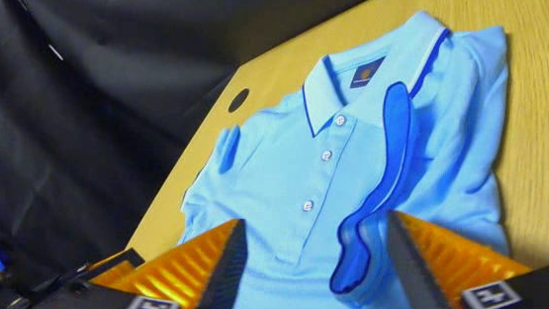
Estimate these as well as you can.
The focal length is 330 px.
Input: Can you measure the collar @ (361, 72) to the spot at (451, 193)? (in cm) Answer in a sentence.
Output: The direct distance between the collar @ (361, 72) and the spot at (451, 193) works out to 20.0 cm.
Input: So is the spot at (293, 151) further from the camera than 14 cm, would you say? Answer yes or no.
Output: Yes
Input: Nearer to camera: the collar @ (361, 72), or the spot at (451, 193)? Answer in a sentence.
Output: Comparing how far the collar @ (361, 72) and the spot at (451, 193) are from the camera, the nearer is the spot at (451, 193).
